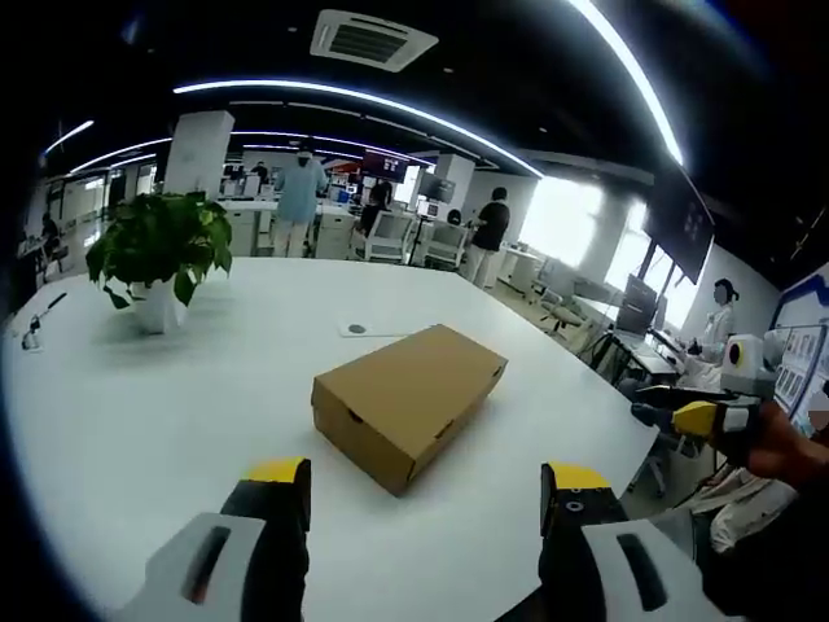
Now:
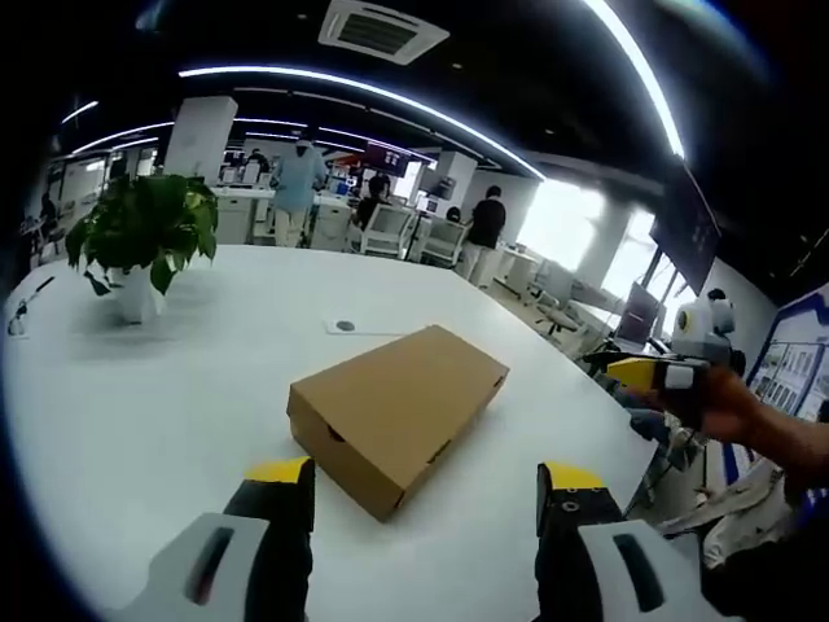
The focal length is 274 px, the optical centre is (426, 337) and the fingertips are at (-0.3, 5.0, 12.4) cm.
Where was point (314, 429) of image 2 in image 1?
[335, 415]
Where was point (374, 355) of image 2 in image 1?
[385, 352]
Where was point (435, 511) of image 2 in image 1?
[444, 486]
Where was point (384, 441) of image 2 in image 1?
[397, 420]
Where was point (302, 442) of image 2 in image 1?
[322, 428]
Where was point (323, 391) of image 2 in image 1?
[343, 382]
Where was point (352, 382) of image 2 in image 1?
[368, 374]
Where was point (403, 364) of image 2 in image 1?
[411, 358]
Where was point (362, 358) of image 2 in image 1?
[374, 354]
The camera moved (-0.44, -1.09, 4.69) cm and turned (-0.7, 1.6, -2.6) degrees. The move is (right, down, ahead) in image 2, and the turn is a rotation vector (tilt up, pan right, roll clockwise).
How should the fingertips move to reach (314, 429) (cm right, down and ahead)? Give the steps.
Match in image 1: (335, 415)
Lens distortion: too large to triangulate
Estimated depth ~ 25.1 cm
Right of the camera ~ -11.5 cm
Down from the camera ~ 9.4 cm
Offset = (right, down, depth) - fingertips = (-11.5, 9.4, 25.1) - (-0.3, 5.0, 12.4) = (-11.2, 4.4, 12.7) cm
Would closing now pinch that exact spot? no
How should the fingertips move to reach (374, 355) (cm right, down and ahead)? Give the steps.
Match in image 1: (385, 352)
Lens distortion: small
With the camera's turn undone = (385, 352) rotated by (0.7, -1.6, 2.6) degrees = (377, 347)
Disparity in y = 347 - 355 = -8 px, too small to triangulate
Estimated depth ~ 34.8 cm
Right of the camera = (x - centre x) * depth / focal length = (374 - 426) * 34.8 / 274 = -6.6 cm
Down from the camera = (y - centre y) * depth / focal length = (355 - 337) * 34.8 / 274 = 2.3 cm
Offset = (right, down, depth) - fingertips = (-6.6, 2.3, 34.8) - (-0.3, 5.0, 12.4) = (-6.3, -2.7, 22.4) cm
Would closing now pinch that exact spot? no
